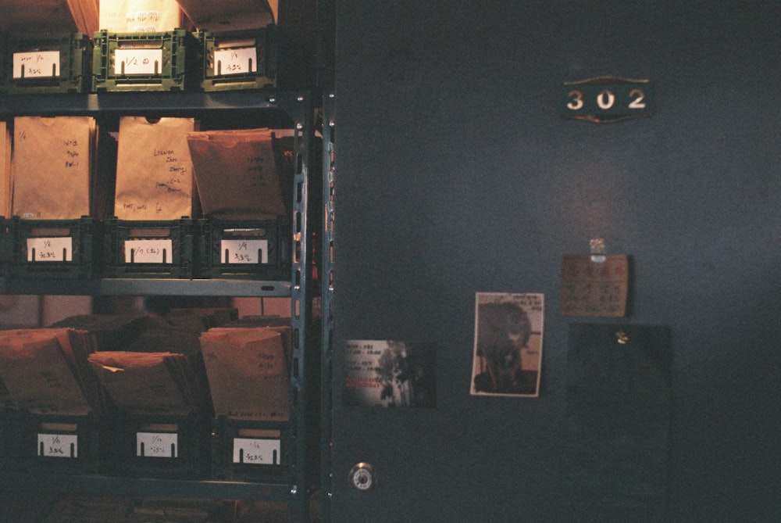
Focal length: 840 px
Which is more close to camera, the green plastic crate at (x=145, y=61) or the brass number sign at (x=608, y=99)?
Comparing how far the green plastic crate at (x=145, y=61) and the brass number sign at (x=608, y=99) are from the camera, the nearer is the brass number sign.
I'd like the distance from the camera to the kraft paper bag with writing at (x=240, y=174).
From where the picture was taken, the kraft paper bag with writing at (x=240, y=174) is about 145 centimeters away.
When you look at this picture and think about how far things are from the camera, which would you say is nearer, the small white card at (x=256, y=451) or pixel (x=390, y=425)?
In the comparison between the small white card at (x=256, y=451) and pixel (x=390, y=425), the closer to the camera is pixel (x=390, y=425).
How far is the brass number sign at (x=608, y=99) located from pixel (x=526, y=302)?
The Euclidean distance from the brass number sign at (x=608, y=99) to pixel (x=526, y=302) measures 30 centimeters.
Compute the depth of pixel (x=526, y=302) in camera coordinates.
Pixel (x=526, y=302) lies at roughly 118 centimeters from the camera.
Need depth of pixel (x=518, y=288) from the camera.
Judging by eye, pixel (x=518, y=288) is 118 centimeters from the camera.
I'd like the distance from the camera to pixel (x=352, y=55).
The depth of pixel (x=352, y=55) is 122 centimeters.
how far is the small white card at (x=256, y=451) from the green plastic crate at (x=145, y=61) in real life
The Euclidean distance from the green plastic crate at (x=145, y=61) to the small white card at (x=256, y=451) measures 71 centimeters.
